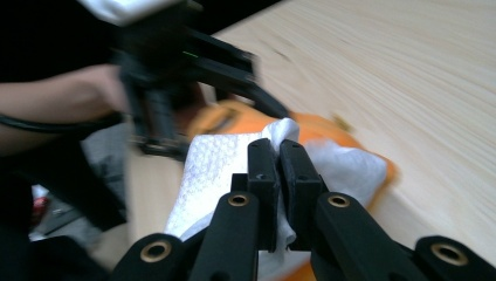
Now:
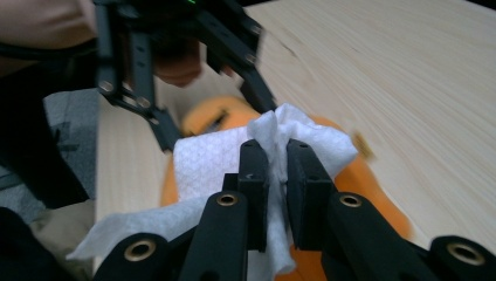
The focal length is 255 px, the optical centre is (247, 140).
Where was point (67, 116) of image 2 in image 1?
[109, 150]
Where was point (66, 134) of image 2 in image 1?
[110, 166]
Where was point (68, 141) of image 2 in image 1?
[114, 172]
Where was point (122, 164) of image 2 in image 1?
[148, 185]
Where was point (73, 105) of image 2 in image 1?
[112, 140]
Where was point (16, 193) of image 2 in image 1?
[80, 225]
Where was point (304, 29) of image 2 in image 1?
[295, 32]
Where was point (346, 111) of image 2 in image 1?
[338, 103]
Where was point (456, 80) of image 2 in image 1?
[448, 50]
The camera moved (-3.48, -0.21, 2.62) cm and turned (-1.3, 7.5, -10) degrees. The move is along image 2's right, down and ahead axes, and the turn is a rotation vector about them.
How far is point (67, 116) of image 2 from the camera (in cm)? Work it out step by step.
Same point in image 1: (109, 150)
Lens distortion: small
Without the rotation = (109, 150) rotated by (1.3, -7.5, 10) degrees = (63, 116)
Parallax in x = 63 - 67 = -4 px, too small to triangulate
Depth: about 137.1 cm
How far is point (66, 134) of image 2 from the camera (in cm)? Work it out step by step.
Same point in image 1: (110, 166)
Lens distortion: small
Without the rotation = (110, 166) rotated by (1.3, -7.5, 10) degrees = (62, 133)
Parallax in x = 62 - 66 = -4 px, too small to triangulate
Depth: about 127.9 cm
